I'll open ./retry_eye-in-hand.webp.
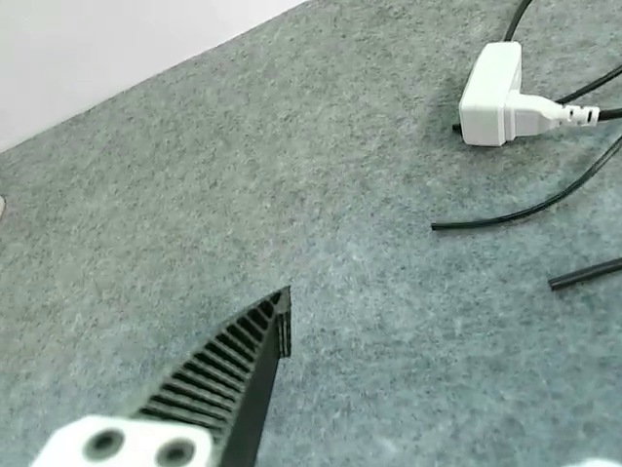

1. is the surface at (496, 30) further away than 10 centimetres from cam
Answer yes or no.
yes
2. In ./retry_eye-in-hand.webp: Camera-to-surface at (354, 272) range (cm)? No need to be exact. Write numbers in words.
twenty-three centimetres
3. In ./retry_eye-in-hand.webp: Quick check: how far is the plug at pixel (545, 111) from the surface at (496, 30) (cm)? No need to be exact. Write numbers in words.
ten centimetres
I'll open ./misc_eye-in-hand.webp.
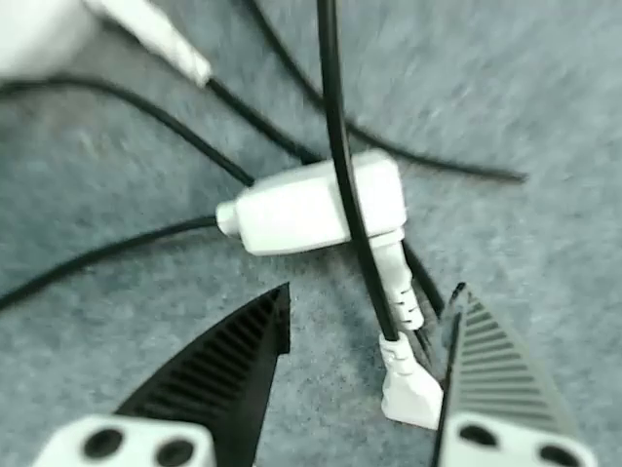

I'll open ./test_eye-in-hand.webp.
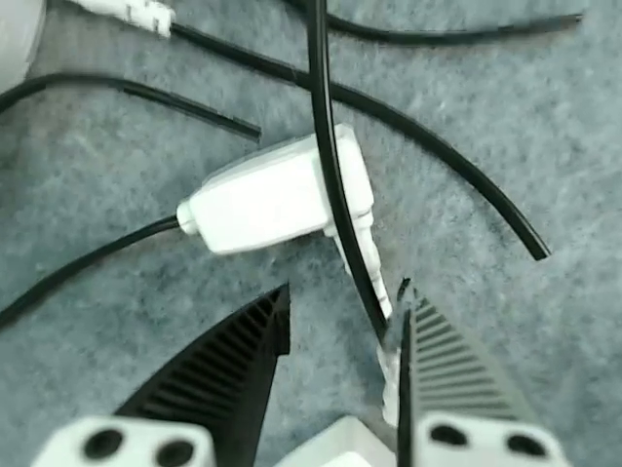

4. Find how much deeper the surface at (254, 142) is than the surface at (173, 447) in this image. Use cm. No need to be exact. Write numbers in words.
seven centimetres
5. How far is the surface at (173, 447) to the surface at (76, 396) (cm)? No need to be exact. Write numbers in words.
twelve centimetres
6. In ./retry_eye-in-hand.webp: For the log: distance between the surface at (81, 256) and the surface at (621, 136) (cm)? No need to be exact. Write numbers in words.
thirty-four centimetres
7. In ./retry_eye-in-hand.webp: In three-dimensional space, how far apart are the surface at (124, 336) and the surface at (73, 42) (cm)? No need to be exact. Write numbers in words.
twenty-six centimetres
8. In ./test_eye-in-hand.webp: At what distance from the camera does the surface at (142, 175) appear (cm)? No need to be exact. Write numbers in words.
fourteen centimetres
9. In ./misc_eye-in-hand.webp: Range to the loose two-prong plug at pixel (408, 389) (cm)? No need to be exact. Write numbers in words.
fifteen centimetres
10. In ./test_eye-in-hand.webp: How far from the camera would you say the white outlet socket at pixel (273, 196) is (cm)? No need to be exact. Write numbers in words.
eleven centimetres
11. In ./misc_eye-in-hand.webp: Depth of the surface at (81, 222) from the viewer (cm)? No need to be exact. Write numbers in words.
sixteen centimetres
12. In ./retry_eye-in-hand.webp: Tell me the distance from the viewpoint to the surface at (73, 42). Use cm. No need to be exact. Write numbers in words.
thirty-seven centimetres
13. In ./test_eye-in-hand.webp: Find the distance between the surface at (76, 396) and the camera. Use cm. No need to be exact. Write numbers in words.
seventeen centimetres
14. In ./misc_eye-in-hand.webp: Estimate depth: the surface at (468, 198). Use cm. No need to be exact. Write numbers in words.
sixteen centimetres
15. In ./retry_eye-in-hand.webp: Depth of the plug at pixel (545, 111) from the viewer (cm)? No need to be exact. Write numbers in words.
twenty centimetres
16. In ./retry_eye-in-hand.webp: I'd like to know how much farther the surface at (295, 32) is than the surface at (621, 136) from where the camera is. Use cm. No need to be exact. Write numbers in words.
fourteen centimetres
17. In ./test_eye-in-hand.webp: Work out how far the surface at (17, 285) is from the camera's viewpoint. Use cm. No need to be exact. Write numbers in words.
sixteen centimetres
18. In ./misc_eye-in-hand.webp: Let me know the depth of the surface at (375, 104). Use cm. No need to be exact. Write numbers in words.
fifteen centimetres
